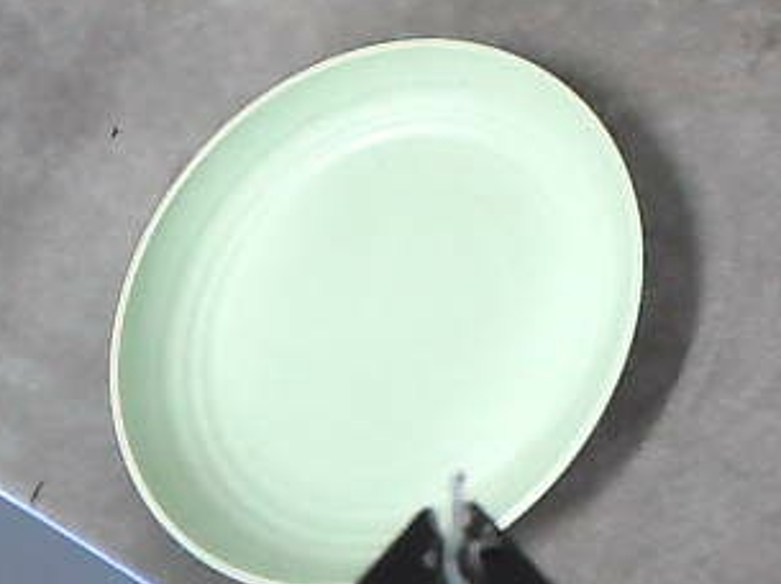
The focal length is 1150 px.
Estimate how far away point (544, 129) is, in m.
0.393
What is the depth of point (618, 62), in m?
0.411
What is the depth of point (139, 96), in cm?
50.5
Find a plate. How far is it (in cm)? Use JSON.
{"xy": [377, 298], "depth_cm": 40.8}
